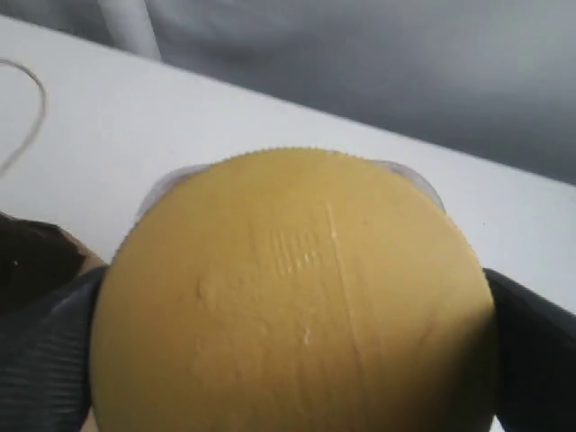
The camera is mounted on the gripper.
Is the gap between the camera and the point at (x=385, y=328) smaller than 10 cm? yes
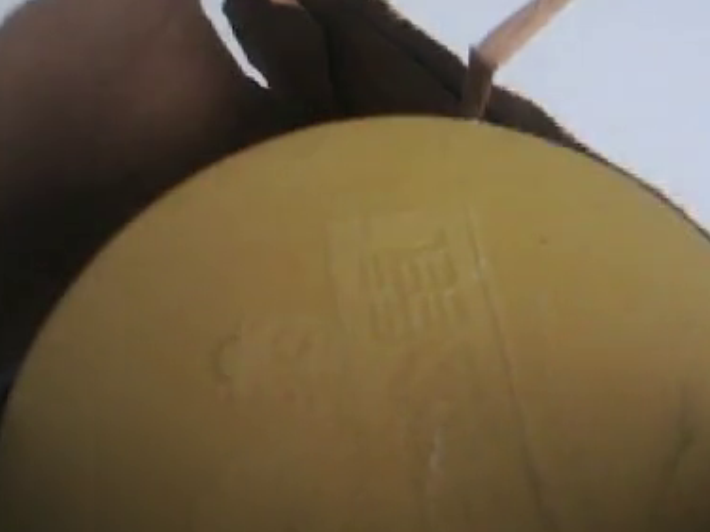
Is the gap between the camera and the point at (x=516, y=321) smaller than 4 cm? no
